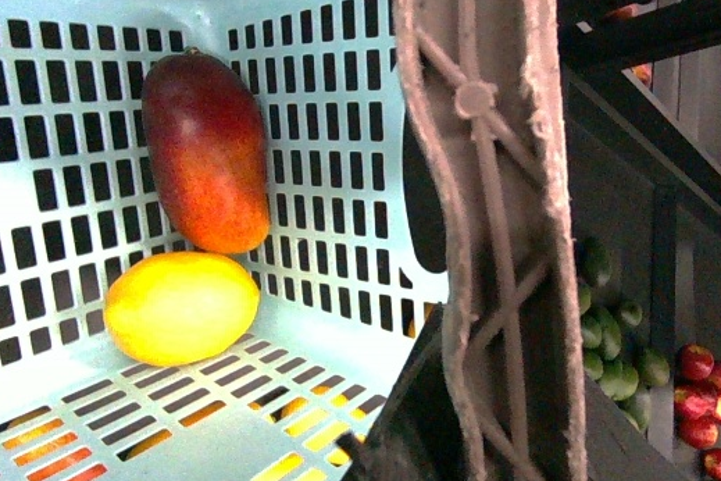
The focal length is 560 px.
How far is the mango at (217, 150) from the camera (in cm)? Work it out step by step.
True span: about 6.0 cm
Edges: (150, 163), (264, 142)
Apparent span = sqrt((264 - 150)^2 + (163 - 142)^2) = 116 px
Depth = focal length * true span / apparent span = 560 * 6.0 / 116 = 29.0 cm
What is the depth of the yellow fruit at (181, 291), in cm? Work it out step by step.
True span: about 5.9 cm
Edges: (181, 252), (181, 363)
Apparent span = 363 - 252 = 111 px
Depth = focal length * true span / apparent span = 560 * 5.9 / 111 = 29.8 cm
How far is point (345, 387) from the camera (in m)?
0.297
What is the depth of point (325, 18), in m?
0.286
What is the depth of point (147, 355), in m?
0.289
